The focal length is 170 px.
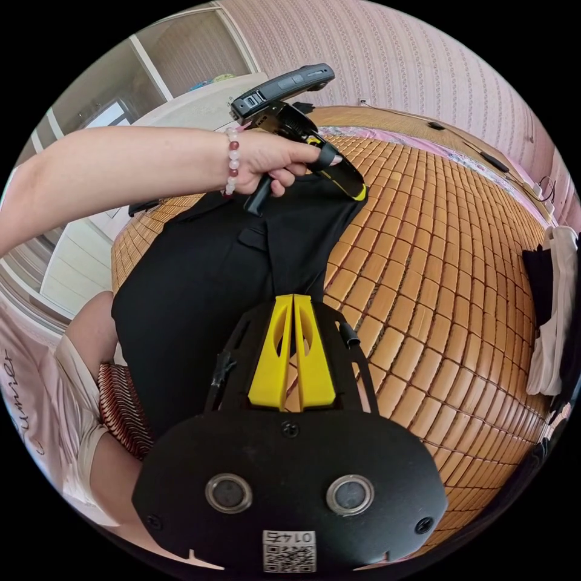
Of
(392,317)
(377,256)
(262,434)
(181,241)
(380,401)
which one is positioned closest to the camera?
(262,434)

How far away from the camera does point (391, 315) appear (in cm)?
16.1

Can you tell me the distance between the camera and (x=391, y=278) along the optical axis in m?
0.178

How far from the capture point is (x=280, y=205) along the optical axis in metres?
0.281

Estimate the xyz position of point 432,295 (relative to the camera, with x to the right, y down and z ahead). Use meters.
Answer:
(0.164, -0.002, 0.157)

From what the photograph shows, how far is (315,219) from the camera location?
0.798ft

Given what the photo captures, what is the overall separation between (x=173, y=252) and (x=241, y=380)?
375 mm

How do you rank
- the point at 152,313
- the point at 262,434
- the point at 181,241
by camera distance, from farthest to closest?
the point at 181,241
the point at 152,313
the point at 262,434

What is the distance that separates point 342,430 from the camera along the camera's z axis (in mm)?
42

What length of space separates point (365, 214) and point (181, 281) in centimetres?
33.1

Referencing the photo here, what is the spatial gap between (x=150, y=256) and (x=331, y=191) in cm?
45.7

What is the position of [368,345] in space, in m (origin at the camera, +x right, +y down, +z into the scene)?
(0.077, 0.049, 0.155)

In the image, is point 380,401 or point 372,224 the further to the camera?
point 372,224

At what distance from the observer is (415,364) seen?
0.133m

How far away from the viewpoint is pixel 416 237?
0.635ft

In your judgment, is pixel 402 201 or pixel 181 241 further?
pixel 181 241

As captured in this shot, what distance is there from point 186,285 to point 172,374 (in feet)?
0.482

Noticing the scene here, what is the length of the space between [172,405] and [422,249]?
0.409 m

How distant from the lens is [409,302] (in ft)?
0.528

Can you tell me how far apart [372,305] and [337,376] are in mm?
128

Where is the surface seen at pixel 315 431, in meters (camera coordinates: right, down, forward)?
(0.007, 0.042, 0.043)

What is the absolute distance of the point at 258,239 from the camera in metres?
0.253

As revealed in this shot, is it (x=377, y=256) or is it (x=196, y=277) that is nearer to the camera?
(x=377, y=256)
